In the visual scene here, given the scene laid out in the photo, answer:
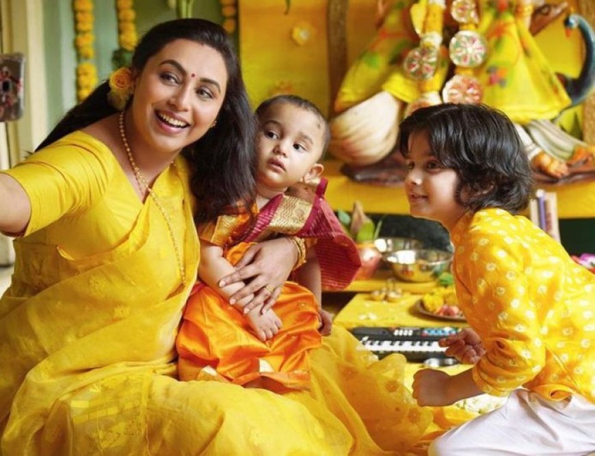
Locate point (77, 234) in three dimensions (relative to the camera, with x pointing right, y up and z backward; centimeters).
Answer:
(-40, -1, -137)

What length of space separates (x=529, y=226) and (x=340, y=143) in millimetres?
1736

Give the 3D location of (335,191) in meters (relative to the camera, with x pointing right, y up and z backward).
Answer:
(0.16, 0.16, -3.27)

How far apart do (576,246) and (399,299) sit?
942mm

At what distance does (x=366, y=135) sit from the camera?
3.07 metres

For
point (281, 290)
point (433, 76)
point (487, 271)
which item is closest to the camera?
point (487, 271)

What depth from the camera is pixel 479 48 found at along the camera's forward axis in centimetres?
298

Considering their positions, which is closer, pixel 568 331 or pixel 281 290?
pixel 568 331

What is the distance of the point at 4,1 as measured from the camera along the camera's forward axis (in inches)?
115

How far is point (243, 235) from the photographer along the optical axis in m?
1.63

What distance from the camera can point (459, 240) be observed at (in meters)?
1.41

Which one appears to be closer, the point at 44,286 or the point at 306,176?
the point at 44,286

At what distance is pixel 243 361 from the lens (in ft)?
5.07

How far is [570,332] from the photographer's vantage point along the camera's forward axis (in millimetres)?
1366

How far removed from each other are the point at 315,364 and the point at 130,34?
7.61 ft

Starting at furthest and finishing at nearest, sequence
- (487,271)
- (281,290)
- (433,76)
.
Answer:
(433,76) → (281,290) → (487,271)

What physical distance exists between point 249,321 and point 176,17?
7.54ft

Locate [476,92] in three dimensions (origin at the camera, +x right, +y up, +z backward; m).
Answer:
(0.70, 0.53, -2.97)

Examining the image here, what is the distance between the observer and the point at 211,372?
4.90ft

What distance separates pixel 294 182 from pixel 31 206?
723mm

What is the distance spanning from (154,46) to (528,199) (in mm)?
789

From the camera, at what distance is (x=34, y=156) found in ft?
4.03
